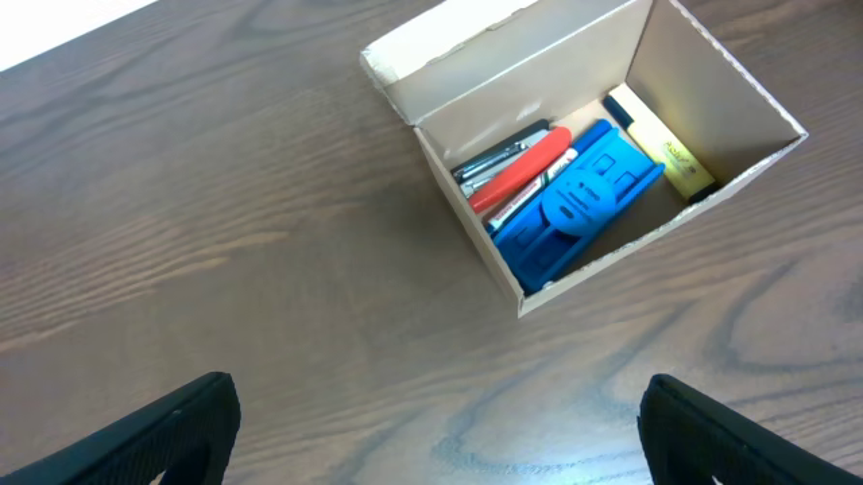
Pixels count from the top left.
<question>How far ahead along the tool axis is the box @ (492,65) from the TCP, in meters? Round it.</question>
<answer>0.24</answer>
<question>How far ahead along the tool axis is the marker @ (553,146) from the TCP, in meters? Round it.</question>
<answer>0.29</answer>
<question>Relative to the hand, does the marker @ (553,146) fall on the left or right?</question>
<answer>right</answer>
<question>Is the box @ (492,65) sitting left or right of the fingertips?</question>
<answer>right</answer>
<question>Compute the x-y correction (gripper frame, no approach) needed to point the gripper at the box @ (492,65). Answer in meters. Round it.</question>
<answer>right by 0.04 / up by 0.05</answer>
